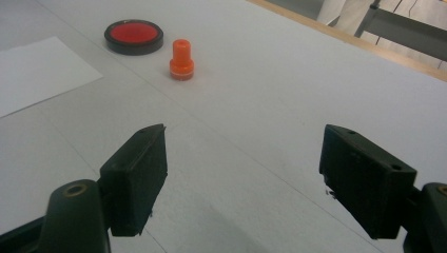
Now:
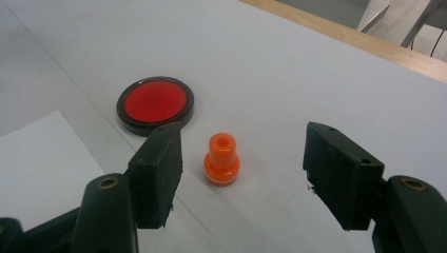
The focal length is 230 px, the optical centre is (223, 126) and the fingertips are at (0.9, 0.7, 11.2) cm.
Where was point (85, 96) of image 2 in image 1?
[76, 30]
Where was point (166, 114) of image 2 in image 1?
[141, 39]
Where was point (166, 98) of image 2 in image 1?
[142, 32]
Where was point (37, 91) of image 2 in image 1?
[34, 25]
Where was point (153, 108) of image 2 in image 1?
[132, 35]
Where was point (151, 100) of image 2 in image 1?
[130, 31]
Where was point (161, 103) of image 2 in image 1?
[139, 34]
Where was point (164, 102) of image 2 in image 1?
[141, 34]
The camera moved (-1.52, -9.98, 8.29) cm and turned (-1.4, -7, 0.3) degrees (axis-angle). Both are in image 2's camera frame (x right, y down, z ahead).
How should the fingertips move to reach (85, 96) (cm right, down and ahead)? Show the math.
Match in image 1: (76, 30)
Lens distortion: small
With the camera's turn undone = (76, 30) rotated by (1.4, 7, -0.3) degrees = (111, 31)
Disparity in y = 31 - 96 = -65 px
Pixels from centre = 31 - 126 = -95 px
Depth = (focal length * move down - pixels from centre * move ahead) / disparity = (230 * (-9.98) - (-95) * 8.29) / (-65) = (-2295.4 - (-787.55)) / (-65) = -1507.85 / (-65) = 23.2 cm
Right of the camera = (x - centre x) * depth / focal length = (85 - 223) * 23.2 / 230 = -13.9 cm
Down from the camera = (y - centre y) * depth / focal length = (96 - 126) * 23.2 / 230 = -3.0 cm
Offset = (right, down, depth) - fingertips = (-13.9, -3.0, 23.2) - (0.9, 0.7, 11.2) = (-14.8, -3.7, 12.0) cm
Between the fingers? no
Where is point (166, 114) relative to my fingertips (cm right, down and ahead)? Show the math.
Match in image 1: (141, 39)
Lens distortion: small
With the camera's turn undone = (141, 39) rotated by (1.4, 7, -0.3) degrees = (170, 36)
Disparity in y = 36 - 114 = -78 px
Pixels from centre = 36 - 126 = -90 px
Depth = (focal length * move down - pixels from centre * move ahead) / disparity = (230 * (-9.98) - (-90) * 8.29) / (-78) = (-2295.4 - (-746.1)) / (-78) = -1549.3 / (-78) = 19.9 cm
Right of the camera = (x - centre x) * depth / focal length = (166 - 223) * 19.9 / 230 = -4.9 cm
Down from the camera = (y - centre y) * depth / focal length = (114 - 126) * 19.9 / 230 = -1.0 cm
Offset = (right, down, depth) - fingertips = (-4.9, -1.0, 19.9) - (0.9, 0.7, 11.2) = (-5.8, -1.7, 8.7) cm
Between the fingers? no
